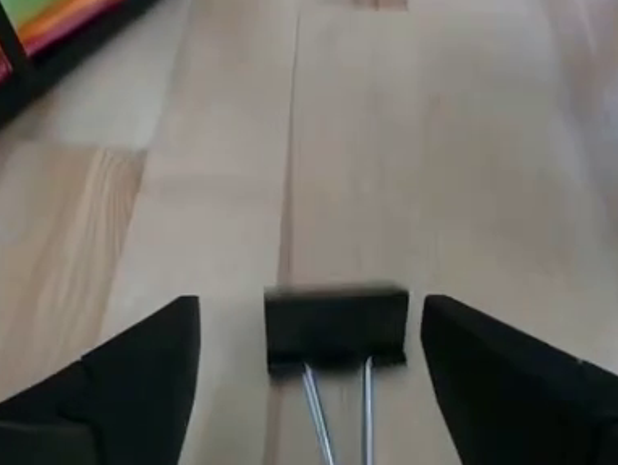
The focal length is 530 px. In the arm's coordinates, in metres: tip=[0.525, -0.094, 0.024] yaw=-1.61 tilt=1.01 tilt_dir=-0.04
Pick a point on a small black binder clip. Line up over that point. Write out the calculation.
Small black binder clip: at (337, 331)
Where the gripper would land: (309, 362)
Error right in the image ≈ 0.007 m
Error up in the image ≈ 0.006 m
Image right, in the arm's axes = (cos(yaw), sin(yaw)) = (cos(-1.61), sin(-1.61)) = (-0.039, -0.999)
Image up, in the arm's axes = (-sin(yaw), cos(yaw)) = (0.999, -0.039)
Move = error right * image right + error up * image up = 0.007 * (-0.039, -0.999) + 0.006 * (0.999, -0.039) = (0.006, -0.007) m
Goal = tip + move = (0.525, -0.094) + (0.006, -0.007) = (0.531, -0.101) m
Distance to move = sqrt(0.006^2 + (-0.007)^2) = 0.009 m
Lined up to begin with (within 0.02 m)? 0.009 < 0.02, so yes
